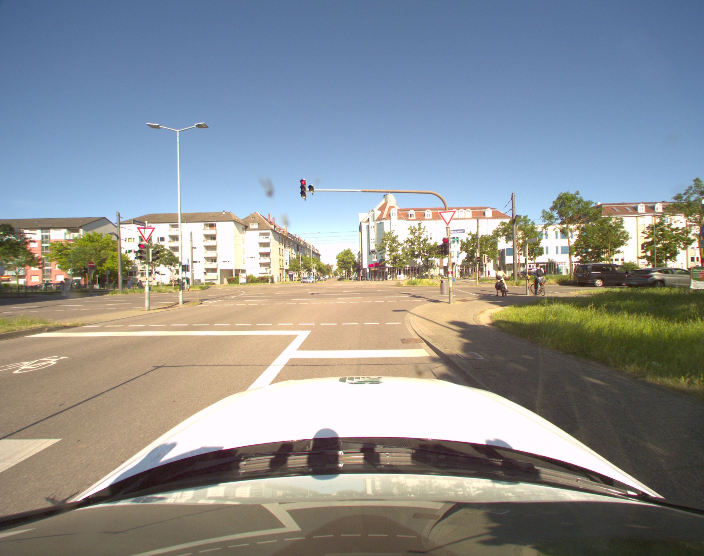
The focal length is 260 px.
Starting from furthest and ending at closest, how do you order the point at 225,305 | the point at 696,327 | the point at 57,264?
the point at 57,264 → the point at 225,305 → the point at 696,327

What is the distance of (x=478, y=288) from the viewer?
21226 mm

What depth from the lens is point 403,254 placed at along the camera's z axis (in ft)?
165

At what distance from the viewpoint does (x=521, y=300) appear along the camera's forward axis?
499 inches

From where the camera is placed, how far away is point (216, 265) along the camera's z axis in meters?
61.5

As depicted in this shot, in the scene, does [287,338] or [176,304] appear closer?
[287,338]

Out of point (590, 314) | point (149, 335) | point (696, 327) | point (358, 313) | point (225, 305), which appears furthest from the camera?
point (225, 305)

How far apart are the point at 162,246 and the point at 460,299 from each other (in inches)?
2240

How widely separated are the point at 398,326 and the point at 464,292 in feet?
40.5

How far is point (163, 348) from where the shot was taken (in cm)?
577

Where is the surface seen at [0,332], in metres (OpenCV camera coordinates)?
(-9.11, 1.43, 6.73)

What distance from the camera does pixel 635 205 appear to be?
59.8 meters

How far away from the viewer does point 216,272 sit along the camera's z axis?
63227 mm

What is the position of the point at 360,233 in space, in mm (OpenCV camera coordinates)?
(940, -10446, 65160)

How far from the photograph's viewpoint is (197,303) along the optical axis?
49.3ft

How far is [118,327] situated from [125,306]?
31.5 ft

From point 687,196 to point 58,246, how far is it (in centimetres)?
9216

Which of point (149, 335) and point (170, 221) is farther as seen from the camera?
point (170, 221)

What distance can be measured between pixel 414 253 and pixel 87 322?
5240 centimetres

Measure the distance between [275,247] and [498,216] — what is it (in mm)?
57294

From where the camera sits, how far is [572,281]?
21492 mm

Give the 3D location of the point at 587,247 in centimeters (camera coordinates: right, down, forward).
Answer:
(4080, -506, 4654)

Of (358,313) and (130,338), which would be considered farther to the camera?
(358,313)
